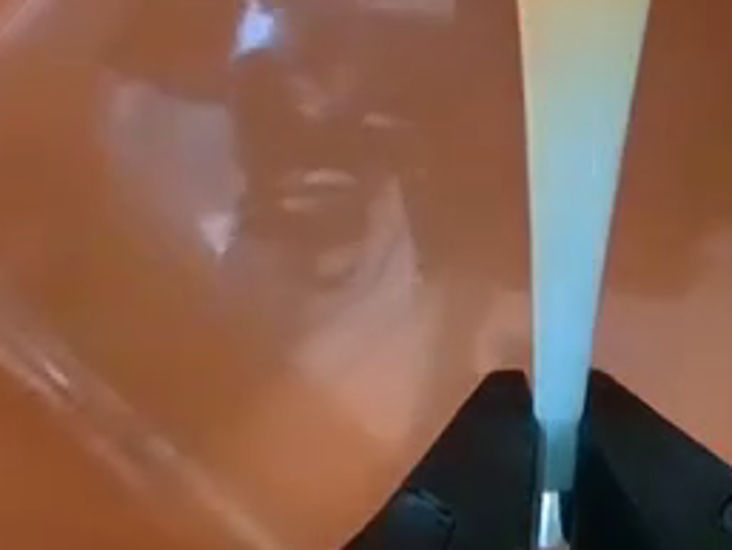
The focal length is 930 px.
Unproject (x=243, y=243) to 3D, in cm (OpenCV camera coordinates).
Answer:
(-1.8, -0.5, 14.2)

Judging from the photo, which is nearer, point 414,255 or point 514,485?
point 514,485

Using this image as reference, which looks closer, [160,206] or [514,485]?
[514,485]

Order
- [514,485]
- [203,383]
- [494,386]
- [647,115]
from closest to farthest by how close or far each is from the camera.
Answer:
1. [514,485]
2. [494,386]
3. [647,115]
4. [203,383]

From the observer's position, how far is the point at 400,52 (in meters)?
0.128

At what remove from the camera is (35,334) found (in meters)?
0.153

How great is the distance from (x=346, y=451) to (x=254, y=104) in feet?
0.191

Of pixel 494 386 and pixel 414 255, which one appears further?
pixel 414 255

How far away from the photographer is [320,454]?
15.4 centimetres

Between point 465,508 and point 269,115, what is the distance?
79 millimetres

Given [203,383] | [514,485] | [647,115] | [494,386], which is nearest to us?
[514,485]

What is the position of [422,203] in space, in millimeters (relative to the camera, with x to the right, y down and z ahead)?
(9, -10, 135)

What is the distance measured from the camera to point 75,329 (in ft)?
0.500

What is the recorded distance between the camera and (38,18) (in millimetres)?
136

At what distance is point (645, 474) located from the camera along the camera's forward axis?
7.5 cm

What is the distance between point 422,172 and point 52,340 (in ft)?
0.218

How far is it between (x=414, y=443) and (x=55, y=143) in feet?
0.235

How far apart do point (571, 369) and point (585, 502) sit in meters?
0.014

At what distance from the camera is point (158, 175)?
0.140 metres

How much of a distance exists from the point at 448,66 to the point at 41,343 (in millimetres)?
79

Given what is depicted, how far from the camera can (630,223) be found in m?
0.131

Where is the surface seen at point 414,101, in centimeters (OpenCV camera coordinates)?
(0.7, -2.4, 13.0)

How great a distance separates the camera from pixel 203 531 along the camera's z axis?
6.25 inches
